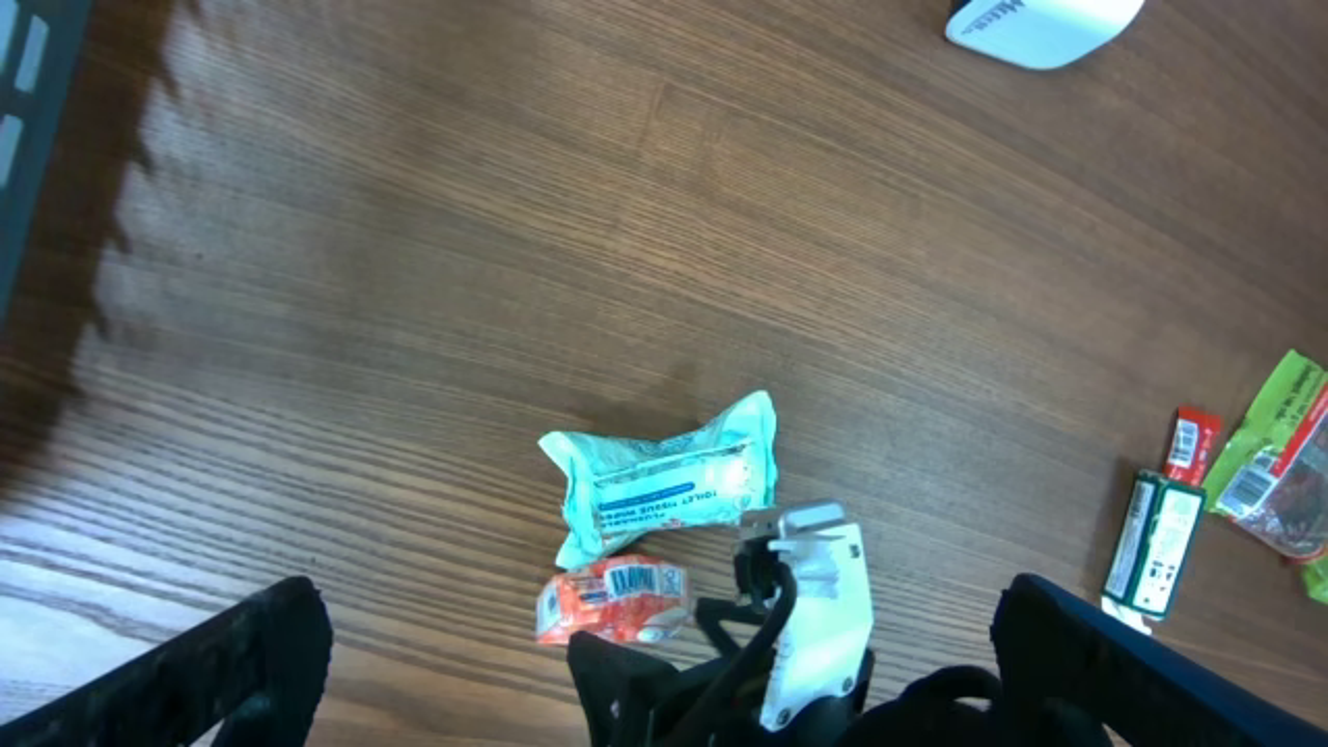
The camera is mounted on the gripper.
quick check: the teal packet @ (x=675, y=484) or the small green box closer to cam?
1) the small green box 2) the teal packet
2
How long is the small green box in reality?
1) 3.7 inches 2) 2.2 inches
1
